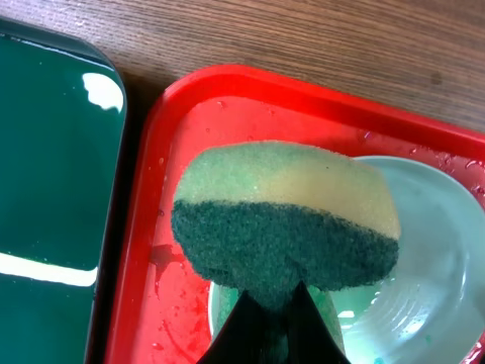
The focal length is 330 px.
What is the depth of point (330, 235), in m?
0.080
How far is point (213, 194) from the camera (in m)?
0.080
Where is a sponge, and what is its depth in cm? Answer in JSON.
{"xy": [284, 218], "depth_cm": 7.8}
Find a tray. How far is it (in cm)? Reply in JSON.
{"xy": [232, 104], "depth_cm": 18.2}
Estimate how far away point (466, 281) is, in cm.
23.0
